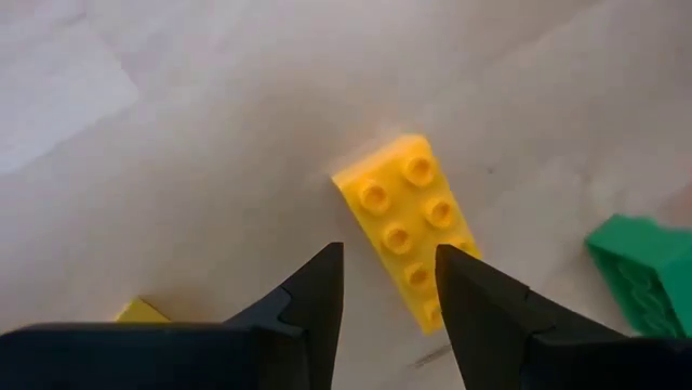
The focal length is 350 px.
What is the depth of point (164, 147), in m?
0.114
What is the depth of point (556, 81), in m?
0.138
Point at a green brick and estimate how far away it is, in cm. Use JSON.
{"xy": [643, 272], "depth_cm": 13.6}
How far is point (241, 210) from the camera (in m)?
0.124
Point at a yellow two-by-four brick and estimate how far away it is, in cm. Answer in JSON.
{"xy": [411, 221], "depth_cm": 11.4}
